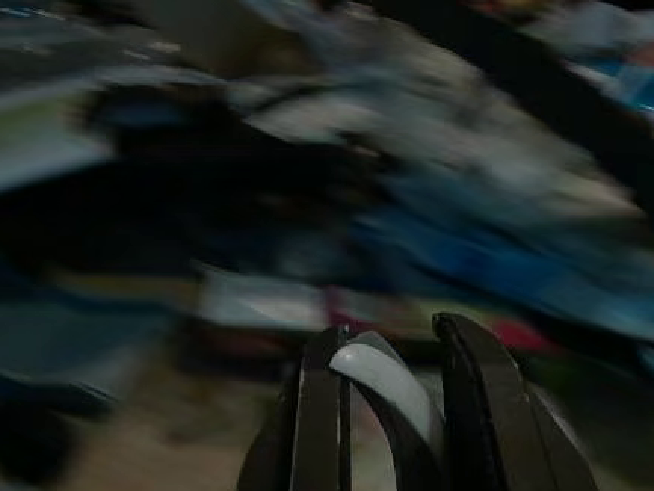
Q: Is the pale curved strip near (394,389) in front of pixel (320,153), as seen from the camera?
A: yes
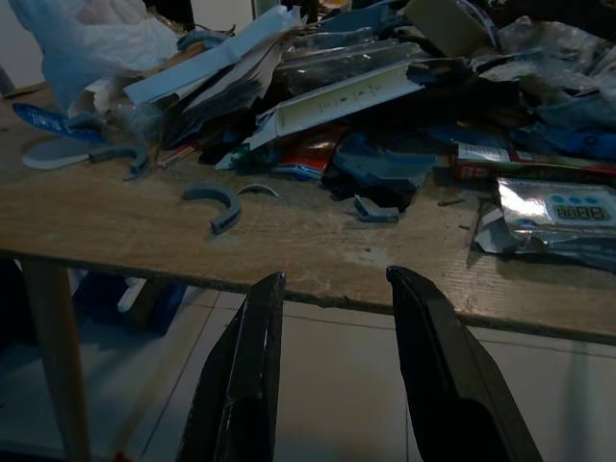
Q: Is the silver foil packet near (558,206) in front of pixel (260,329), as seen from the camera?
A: no
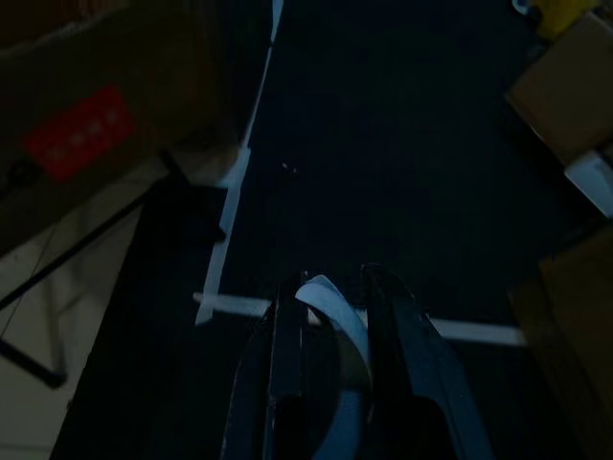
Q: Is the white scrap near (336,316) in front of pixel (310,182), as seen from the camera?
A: yes
